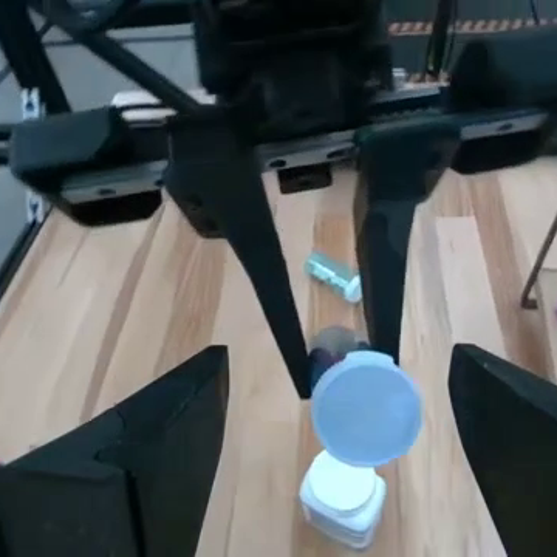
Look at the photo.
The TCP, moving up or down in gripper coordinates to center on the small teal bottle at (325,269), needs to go 4.2 inches down.
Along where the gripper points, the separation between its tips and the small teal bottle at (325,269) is 14.5 inches.
